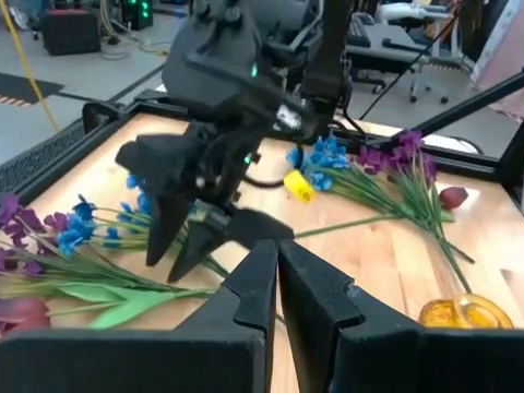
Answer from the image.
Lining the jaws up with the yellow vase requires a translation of 17.0 centimeters to the right and 12.3 centimeters down.
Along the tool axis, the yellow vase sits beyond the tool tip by 13.6 centimeters.
